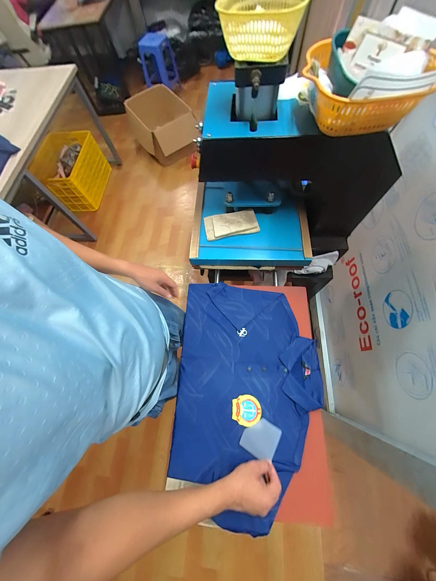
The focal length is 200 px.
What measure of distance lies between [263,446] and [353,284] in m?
0.79

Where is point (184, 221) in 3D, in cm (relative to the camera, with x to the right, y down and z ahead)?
(-30.2, -62.4, 180.6)

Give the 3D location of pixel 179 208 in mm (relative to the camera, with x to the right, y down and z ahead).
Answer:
(-343, -734, 1804)

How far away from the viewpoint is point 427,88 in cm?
35.3

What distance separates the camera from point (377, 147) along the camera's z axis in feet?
1.52

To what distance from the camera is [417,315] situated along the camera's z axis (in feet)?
1.97

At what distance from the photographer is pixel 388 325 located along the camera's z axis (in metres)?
0.72

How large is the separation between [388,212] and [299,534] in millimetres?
1579

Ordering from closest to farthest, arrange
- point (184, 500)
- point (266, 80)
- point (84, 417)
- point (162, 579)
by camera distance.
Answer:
point (84, 417), point (184, 500), point (266, 80), point (162, 579)

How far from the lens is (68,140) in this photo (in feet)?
6.12

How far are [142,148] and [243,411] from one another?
2.51 metres

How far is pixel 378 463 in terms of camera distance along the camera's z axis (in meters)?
0.67

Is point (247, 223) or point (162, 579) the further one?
point (162, 579)

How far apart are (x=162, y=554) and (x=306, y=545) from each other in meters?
0.72

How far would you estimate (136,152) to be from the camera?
2.12 m

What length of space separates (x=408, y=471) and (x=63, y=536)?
0.80 m

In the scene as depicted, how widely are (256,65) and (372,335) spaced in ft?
3.02

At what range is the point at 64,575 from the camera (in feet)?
0.80

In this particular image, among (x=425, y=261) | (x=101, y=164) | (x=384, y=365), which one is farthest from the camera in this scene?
(x=101, y=164)

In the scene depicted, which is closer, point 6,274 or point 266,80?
point 6,274

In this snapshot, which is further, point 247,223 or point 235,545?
point 235,545

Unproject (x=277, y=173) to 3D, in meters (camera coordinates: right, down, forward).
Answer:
(0.174, -0.344, 0.588)

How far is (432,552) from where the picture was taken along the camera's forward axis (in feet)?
3.32
